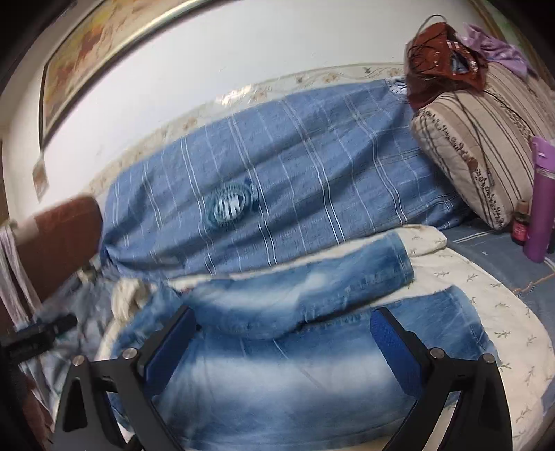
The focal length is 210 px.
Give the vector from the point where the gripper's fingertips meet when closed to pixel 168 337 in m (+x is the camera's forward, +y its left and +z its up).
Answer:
(-0.050, 0.052, -0.005)

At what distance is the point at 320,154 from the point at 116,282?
70.0cm

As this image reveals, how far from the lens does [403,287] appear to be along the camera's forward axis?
0.27 metres

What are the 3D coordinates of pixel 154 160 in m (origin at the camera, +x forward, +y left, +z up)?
(0.546, 0.401, 0.264)

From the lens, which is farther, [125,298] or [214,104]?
[214,104]

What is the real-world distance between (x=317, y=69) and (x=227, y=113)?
15.93 inches

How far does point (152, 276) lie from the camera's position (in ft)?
1.78

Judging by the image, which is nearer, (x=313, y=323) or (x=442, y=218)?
(x=313, y=323)

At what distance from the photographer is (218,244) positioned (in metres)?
0.50

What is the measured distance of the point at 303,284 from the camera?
360 mm

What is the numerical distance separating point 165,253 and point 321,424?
514 mm

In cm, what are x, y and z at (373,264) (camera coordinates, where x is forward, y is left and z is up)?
(28.2, -13.0, -2.9)

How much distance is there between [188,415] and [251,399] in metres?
0.09

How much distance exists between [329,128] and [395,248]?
35.5 centimetres

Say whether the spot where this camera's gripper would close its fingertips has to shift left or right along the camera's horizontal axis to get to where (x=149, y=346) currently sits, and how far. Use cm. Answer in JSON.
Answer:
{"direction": "left", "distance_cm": 5.7}

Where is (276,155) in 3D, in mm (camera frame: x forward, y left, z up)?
(496, 13, 220)

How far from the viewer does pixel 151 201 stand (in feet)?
1.81

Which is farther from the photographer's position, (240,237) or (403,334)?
(240,237)

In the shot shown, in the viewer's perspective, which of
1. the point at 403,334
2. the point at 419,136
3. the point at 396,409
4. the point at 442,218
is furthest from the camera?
the point at 442,218

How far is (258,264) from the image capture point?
48.6cm

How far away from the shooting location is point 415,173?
422mm

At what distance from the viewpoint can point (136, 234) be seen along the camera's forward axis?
1.861 ft

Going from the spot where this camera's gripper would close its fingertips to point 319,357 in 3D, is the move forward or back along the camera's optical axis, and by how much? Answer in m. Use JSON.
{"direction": "forward", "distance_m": 0.102}

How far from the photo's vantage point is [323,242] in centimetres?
45.5

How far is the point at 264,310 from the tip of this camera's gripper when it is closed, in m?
0.22

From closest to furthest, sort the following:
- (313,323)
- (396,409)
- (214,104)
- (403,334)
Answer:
(403,334), (396,409), (313,323), (214,104)

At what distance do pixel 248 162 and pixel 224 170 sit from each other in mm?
65
